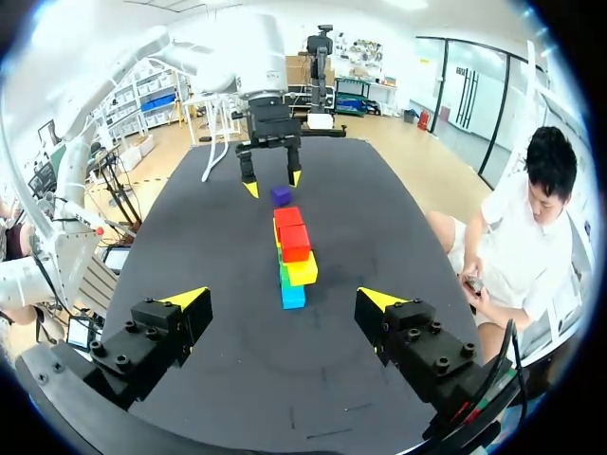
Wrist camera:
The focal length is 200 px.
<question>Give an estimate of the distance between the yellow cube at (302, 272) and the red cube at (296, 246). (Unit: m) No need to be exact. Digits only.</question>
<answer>0.03</answer>
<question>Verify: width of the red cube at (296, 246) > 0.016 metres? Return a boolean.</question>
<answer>true</answer>
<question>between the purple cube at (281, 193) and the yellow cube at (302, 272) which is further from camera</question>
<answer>purple cube</answer>
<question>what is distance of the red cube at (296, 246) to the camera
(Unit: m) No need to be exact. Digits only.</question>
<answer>0.21</answer>
